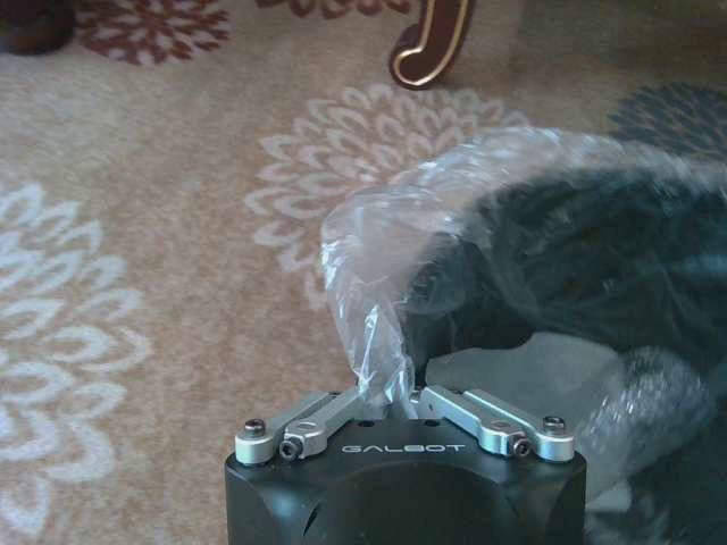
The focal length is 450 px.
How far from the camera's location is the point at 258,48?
66.8 centimetres

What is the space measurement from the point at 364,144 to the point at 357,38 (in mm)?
241

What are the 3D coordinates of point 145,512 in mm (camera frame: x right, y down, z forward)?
(-174, 185, 352)

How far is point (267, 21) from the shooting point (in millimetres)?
705

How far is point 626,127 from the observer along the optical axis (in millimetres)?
679

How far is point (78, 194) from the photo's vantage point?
19.50 inches

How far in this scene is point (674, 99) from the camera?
733mm

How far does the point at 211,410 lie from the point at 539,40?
784mm

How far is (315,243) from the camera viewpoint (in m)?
0.50

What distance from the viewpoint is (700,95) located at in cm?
74.8

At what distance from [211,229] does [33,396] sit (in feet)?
0.74

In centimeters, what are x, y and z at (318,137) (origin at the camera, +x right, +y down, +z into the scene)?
(-6.2, -18.5, 58.8)

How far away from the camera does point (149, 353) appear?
41.5 cm

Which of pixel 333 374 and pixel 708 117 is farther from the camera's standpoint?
pixel 708 117

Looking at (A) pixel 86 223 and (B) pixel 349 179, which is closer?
(A) pixel 86 223

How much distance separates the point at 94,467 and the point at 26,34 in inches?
21.66

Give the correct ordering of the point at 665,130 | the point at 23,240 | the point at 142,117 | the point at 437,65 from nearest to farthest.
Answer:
the point at 23,240
the point at 142,117
the point at 437,65
the point at 665,130
